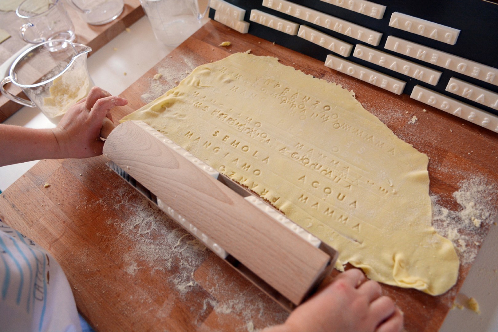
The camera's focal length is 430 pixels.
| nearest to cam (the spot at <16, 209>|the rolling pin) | rolling pin |
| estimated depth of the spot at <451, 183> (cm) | 49.2 |
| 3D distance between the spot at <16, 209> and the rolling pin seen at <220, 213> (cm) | 28.0 |
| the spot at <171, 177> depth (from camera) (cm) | 46.0 |
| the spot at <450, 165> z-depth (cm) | 50.7 |
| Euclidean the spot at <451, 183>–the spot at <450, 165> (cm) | 2.7 |
